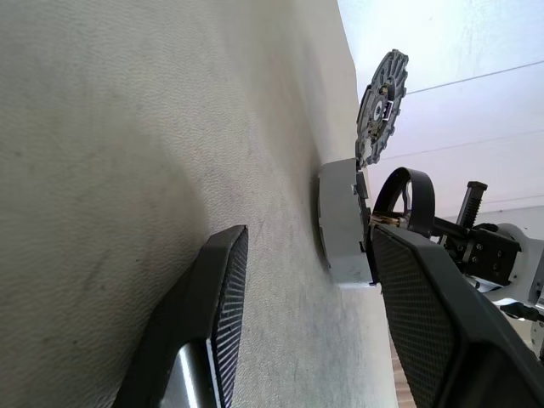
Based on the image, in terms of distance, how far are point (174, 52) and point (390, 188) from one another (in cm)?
19.3

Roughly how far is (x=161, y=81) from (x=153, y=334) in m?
0.063

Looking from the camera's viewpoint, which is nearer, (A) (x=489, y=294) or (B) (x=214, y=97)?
(B) (x=214, y=97)

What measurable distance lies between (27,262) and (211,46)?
9.5cm

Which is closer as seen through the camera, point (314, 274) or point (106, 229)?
point (106, 229)

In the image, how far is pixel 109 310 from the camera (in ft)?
0.205

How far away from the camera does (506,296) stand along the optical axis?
0.799ft

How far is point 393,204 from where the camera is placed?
251mm

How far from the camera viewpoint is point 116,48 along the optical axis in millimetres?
75

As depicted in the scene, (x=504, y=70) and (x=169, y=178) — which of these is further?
(x=504, y=70)

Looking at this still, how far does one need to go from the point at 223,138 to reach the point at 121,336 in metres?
0.072

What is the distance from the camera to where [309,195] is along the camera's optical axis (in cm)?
21.4

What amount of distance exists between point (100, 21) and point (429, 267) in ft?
0.289

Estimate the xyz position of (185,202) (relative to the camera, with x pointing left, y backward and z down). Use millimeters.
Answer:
(24, -89, -1)

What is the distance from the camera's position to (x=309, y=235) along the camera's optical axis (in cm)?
19.9

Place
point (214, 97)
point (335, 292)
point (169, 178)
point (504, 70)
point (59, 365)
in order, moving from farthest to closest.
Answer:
point (504, 70)
point (335, 292)
point (214, 97)
point (169, 178)
point (59, 365)

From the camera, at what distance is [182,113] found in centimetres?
9.5

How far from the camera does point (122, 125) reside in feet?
0.238

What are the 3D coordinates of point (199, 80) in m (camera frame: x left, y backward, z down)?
(0.025, -0.107, -0.041)

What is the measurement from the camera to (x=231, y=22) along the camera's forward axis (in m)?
0.139

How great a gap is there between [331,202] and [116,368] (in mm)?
162

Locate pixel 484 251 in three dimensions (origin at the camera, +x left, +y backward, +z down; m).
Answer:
(-0.152, -0.245, 0.033)

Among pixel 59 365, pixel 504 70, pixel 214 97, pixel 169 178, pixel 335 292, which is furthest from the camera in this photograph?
pixel 504 70
